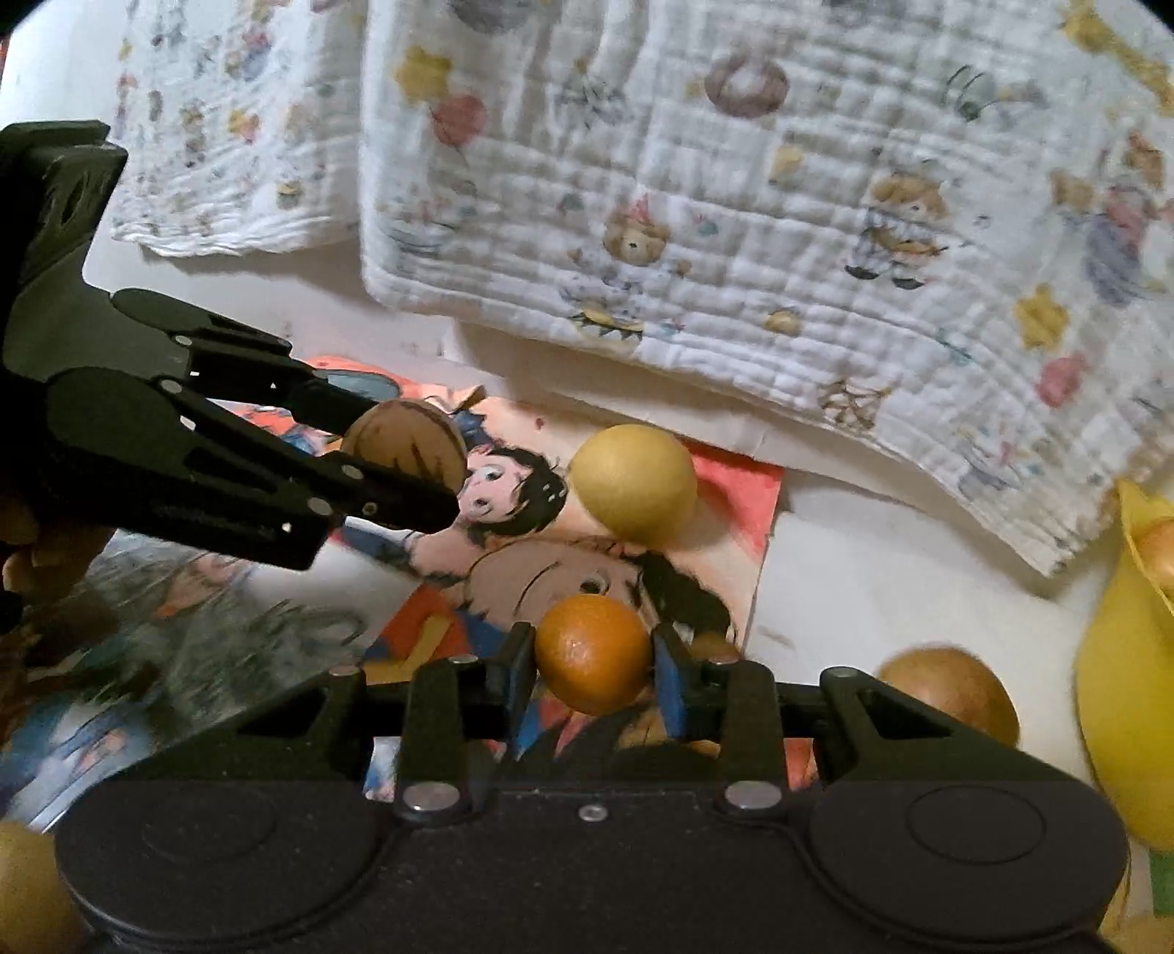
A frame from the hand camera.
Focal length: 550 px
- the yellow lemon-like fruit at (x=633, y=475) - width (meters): 0.062
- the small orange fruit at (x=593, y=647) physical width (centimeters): 2.9
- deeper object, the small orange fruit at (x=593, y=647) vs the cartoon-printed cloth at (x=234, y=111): cartoon-printed cloth
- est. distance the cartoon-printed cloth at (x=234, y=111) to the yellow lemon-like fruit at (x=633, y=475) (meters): 0.439
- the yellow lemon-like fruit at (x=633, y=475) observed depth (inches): 10.1
